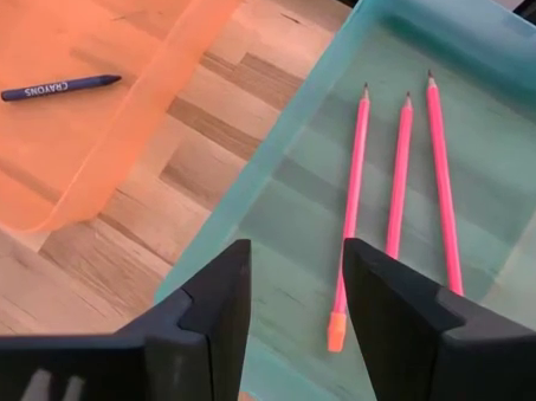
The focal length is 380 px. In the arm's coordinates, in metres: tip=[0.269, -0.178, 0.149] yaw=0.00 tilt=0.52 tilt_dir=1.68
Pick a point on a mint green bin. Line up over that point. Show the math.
Mint green bin: at (495, 57)
Going straight down, the gripper lands at: (296, 252)
Offset right in the image ≈ 0.134 m
Offset up in the image ≈ 0.128 m
Image right, in the arm's axes = (cos(yaw), sin(yaw)) = (cos(0.00), sin(0.00)) = (1.000, 0.000)
Image up, in the arm's axes = (-sin(yaw), cos(yaw)) = (0.000, 1.000)
Move = offset right × image right + offset up × image up = 0.134 × (1.000, 0.000) + 0.128 × (0.000, 1.000) = (0.134, 0.128) m
Target = tip + move = (0.269, -0.178) + (0.134, 0.128) = (0.403, -0.050) m
Length of the move = √(0.134² + 0.128²) = 0.185 m
Already lined up (within 0.02 m)? 0.185 ≥ 0.02, so no
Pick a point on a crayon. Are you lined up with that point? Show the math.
Crayon: at (58, 88)
Going straight down, the gripper lands at: (296, 252)
Offset right in the image ≈ -0.174 m
Offset up in the image ≈ 0.120 m
Image right, in the arm's axes = (cos(yaw), sin(yaw)) = (cos(0.00), sin(0.00)) = (1.000, 0.000)
Image up, in the arm's axes = (-sin(yaw), cos(yaw)) = (0.000, 1.000)
Move = offset right × image right + offset up × image up = -0.174 × (1.000, 0.000) + 0.120 × (0.000, 1.000) = (-0.174, 0.120) m
Target = tip + move = (0.269, -0.178) + (-0.174, 0.120) = (0.095, -0.058) m
Length of the move = √((-0.174)² + 0.120²) = 0.211 m
Lined up (within 0.02 m)? 0.211 ≥ 0.02, so no
